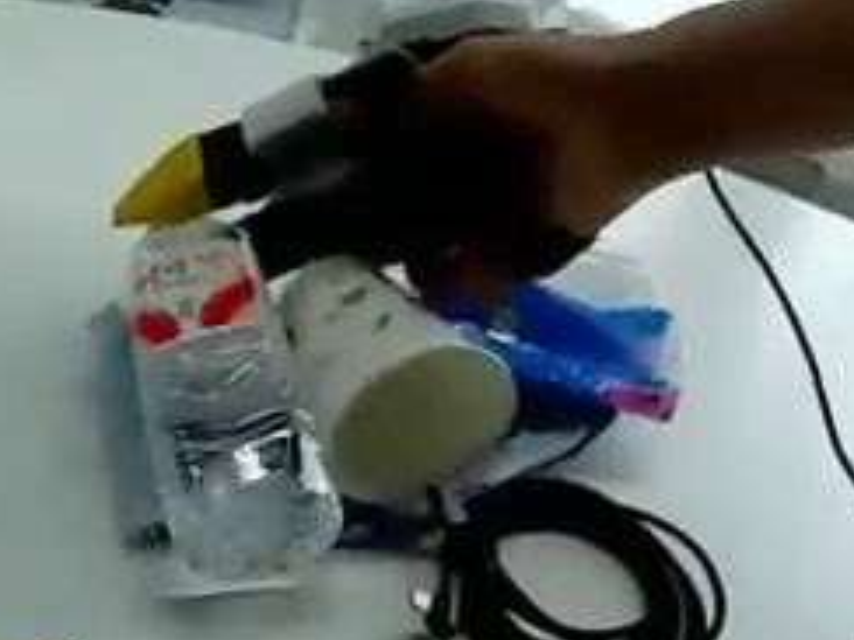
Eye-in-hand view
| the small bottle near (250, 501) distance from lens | 8.5 in |
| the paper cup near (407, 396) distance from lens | 9.5 in |
